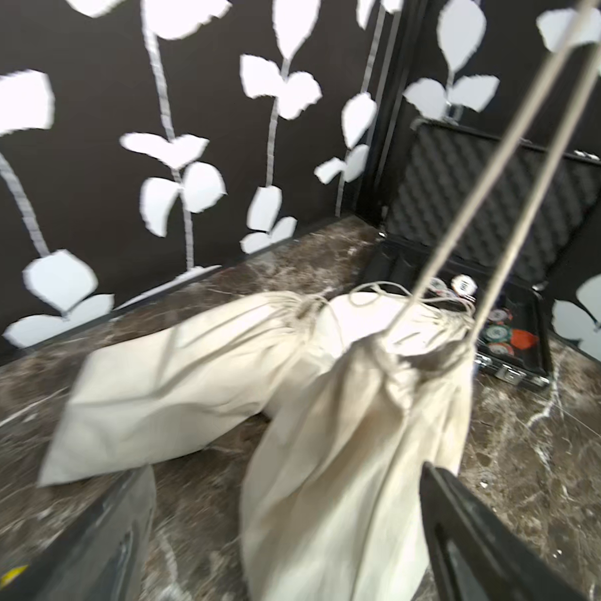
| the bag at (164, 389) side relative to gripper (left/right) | left |
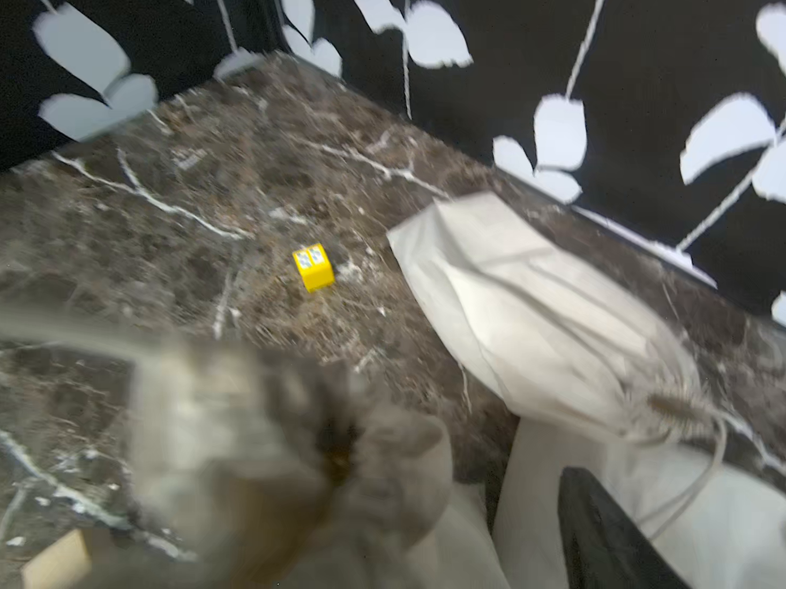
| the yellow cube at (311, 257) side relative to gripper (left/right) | left |
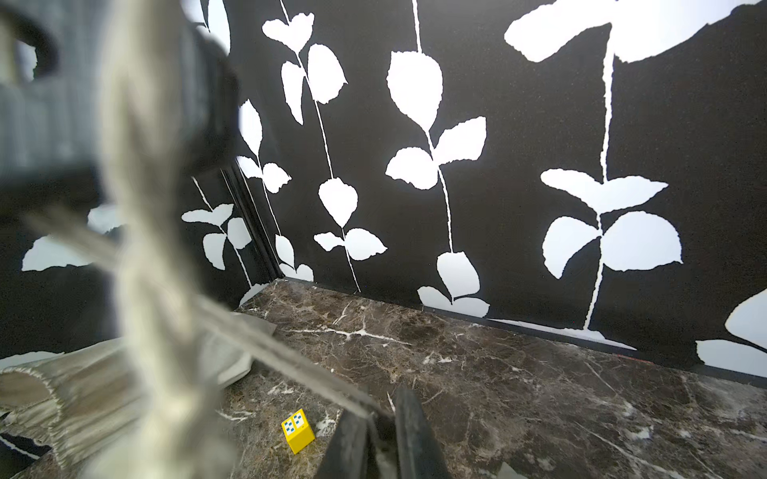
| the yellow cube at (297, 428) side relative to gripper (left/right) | left |
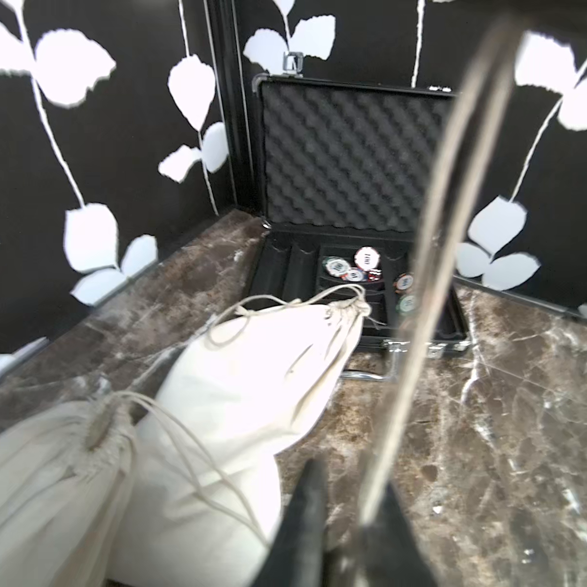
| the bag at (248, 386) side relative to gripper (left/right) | left |
